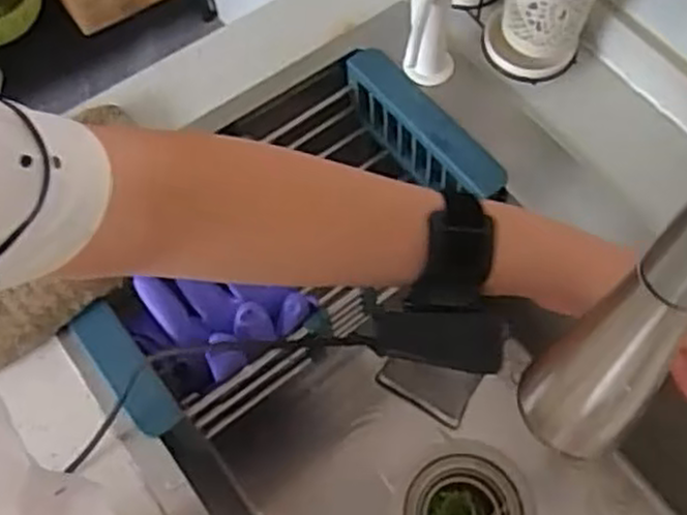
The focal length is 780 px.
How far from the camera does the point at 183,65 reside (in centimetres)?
77.1

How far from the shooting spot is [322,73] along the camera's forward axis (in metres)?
0.743

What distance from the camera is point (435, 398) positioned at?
781mm

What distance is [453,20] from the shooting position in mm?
738

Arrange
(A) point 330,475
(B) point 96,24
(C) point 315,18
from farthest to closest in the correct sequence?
(B) point 96,24 → (A) point 330,475 → (C) point 315,18

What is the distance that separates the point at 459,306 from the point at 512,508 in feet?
1.291

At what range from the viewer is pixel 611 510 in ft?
2.379

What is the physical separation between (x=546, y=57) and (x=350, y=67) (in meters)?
0.180

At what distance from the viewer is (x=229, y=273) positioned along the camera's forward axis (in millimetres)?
414

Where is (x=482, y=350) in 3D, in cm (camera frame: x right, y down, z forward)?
(7.6, 5.1, 42.6)

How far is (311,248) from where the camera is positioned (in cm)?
41.1

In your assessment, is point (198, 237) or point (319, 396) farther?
point (319, 396)

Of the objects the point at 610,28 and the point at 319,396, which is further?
the point at 319,396

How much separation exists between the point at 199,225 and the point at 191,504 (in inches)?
10.08

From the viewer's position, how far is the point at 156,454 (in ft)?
1.885

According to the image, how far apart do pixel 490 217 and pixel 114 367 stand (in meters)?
0.342

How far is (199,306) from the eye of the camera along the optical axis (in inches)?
25.07

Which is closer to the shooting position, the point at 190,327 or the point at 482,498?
the point at 190,327

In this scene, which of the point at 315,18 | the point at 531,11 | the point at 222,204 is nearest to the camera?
the point at 222,204

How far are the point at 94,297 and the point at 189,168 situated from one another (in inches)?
10.54

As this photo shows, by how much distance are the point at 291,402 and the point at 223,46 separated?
390 millimetres

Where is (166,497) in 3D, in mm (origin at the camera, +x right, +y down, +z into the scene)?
(-121, 165, 557)

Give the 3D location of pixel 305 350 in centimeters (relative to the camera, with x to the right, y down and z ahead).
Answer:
(-3.1, 7.6, 65.5)
